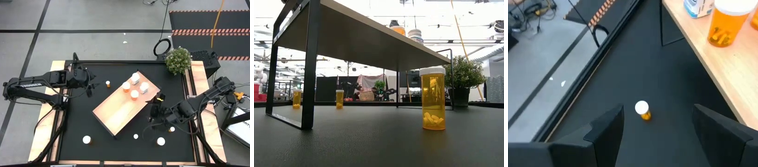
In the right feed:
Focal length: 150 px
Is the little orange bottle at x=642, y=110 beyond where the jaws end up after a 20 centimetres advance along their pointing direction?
nope
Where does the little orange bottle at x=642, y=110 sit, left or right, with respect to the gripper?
left
